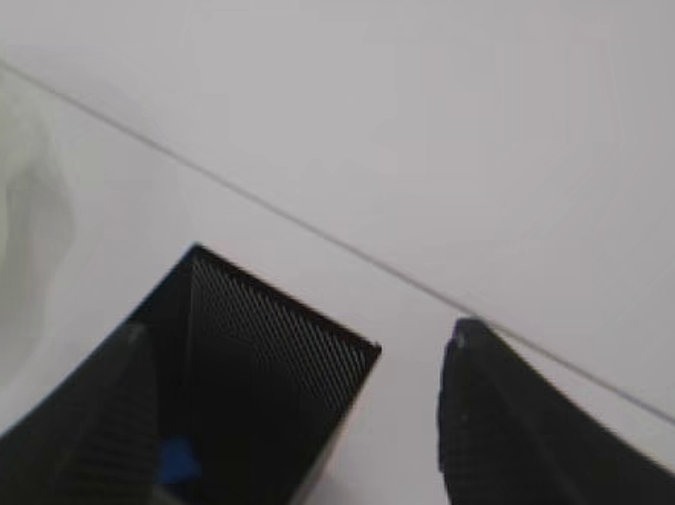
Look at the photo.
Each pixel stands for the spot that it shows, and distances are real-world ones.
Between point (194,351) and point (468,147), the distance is 22.7 centimeters.
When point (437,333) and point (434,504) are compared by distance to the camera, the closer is point (434,504).
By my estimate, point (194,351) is 29.5 centimeters from the camera.
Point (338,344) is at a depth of 24.5 centimeters.
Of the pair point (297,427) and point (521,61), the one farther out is point (521,61).
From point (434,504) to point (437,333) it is 8.1 centimeters.
